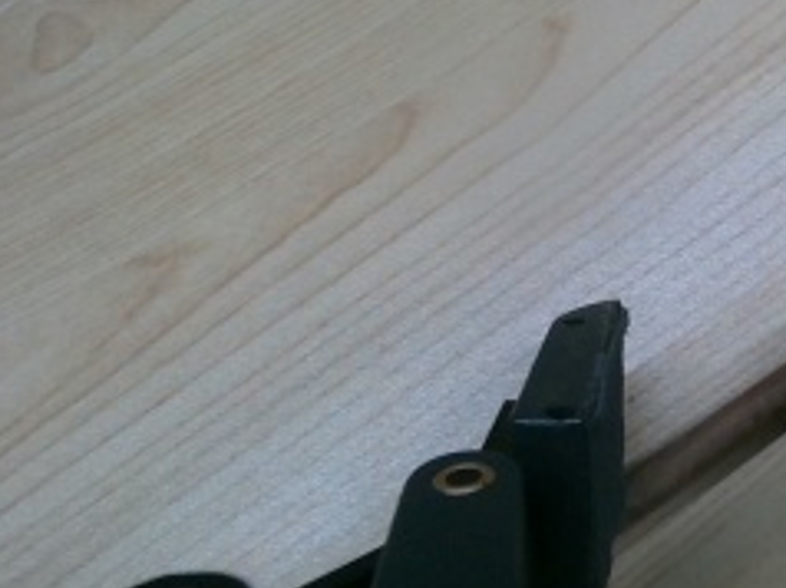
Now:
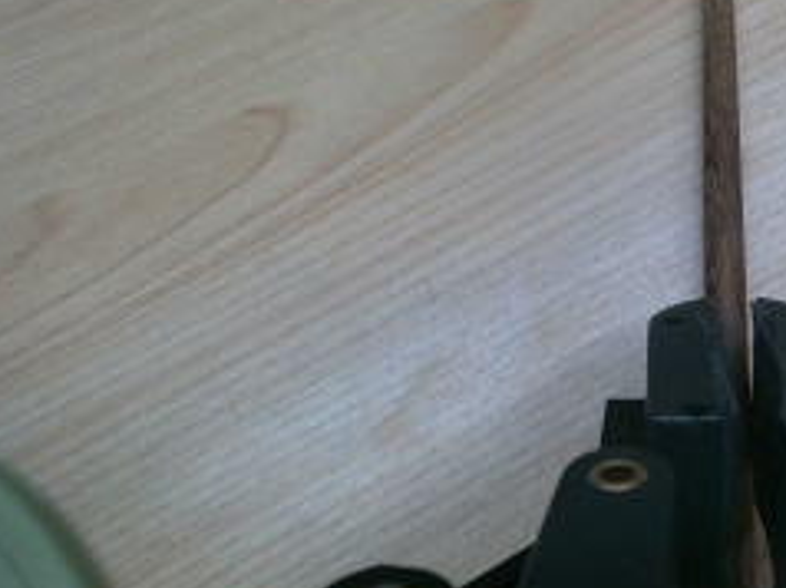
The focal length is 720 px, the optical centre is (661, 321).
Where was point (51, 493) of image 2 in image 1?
out of view
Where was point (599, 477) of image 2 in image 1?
on the gripper
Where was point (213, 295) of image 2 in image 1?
out of view
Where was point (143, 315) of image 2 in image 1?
out of view
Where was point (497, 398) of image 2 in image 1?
out of view
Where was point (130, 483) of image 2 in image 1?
out of view
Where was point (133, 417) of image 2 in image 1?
out of view
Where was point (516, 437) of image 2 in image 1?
out of view
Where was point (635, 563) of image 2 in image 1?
on the gripper
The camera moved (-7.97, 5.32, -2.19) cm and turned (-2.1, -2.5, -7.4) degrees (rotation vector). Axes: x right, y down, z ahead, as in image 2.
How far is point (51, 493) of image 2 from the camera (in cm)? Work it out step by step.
Match in image 1: out of view, so can't triangulate
Depth by eye ≈ 10.8 cm
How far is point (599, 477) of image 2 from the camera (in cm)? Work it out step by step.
Match in image 1: it moves with the camera, so can't triangulate
Depth by eye ≈ 7.1 cm
